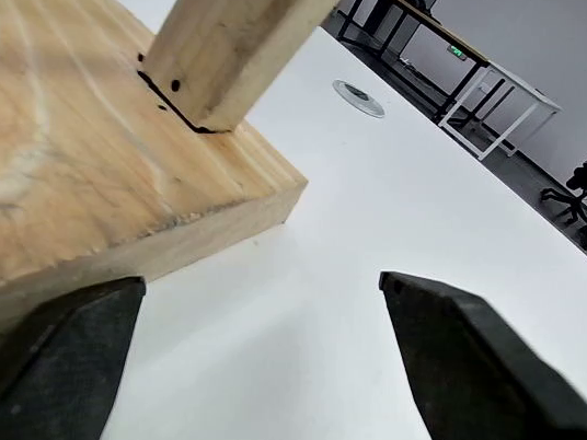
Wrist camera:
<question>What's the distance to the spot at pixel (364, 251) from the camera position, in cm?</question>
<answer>about 19.1 cm</answer>
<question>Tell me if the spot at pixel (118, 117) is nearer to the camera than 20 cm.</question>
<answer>yes</answer>
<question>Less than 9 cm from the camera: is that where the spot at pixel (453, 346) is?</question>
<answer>yes</answer>
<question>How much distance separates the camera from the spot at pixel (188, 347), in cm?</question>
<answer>about 10.5 cm</answer>
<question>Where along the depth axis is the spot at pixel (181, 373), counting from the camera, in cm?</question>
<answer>about 9.8 cm</answer>
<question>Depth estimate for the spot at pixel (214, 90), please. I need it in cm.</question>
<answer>about 14.1 cm</answer>
